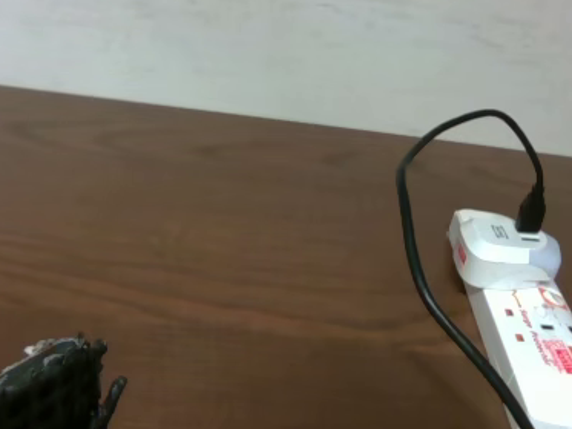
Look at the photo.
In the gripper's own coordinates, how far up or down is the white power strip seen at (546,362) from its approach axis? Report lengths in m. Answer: 0.140 metres down
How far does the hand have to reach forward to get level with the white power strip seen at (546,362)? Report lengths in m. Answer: 0.157 metres
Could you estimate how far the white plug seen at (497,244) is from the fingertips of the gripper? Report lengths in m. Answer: 0.270 metres
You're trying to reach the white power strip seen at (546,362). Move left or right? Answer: Right
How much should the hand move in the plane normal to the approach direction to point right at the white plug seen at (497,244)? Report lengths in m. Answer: 0.110 metres right; 0.099 metres down
